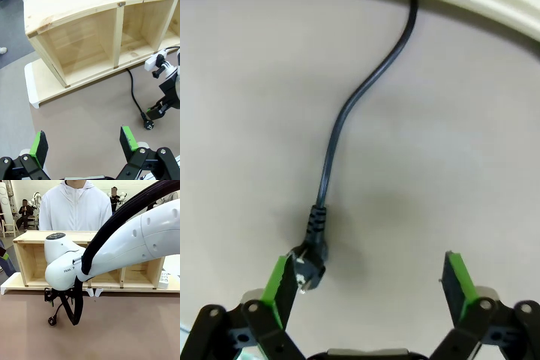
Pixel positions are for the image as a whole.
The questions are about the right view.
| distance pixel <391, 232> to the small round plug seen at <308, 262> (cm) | 7.6 |
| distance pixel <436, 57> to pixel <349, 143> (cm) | 10.3 |
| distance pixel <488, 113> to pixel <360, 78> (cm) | 11.2 |
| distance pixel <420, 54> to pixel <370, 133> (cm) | 7.8 |
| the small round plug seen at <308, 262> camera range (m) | 0.204 |
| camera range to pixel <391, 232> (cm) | 23.3 |
